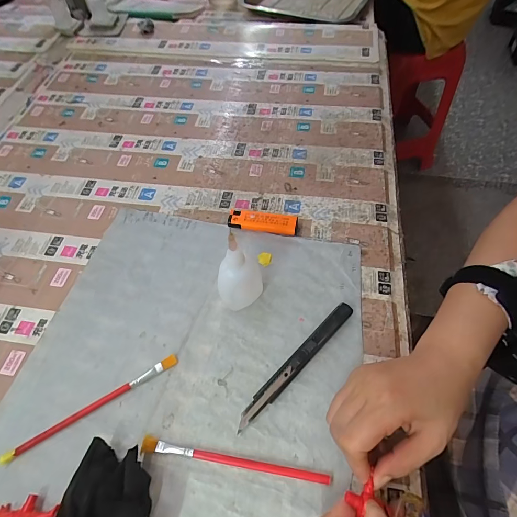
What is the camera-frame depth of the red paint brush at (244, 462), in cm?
25.9
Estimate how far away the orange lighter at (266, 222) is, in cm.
38.5
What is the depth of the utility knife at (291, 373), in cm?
29.8
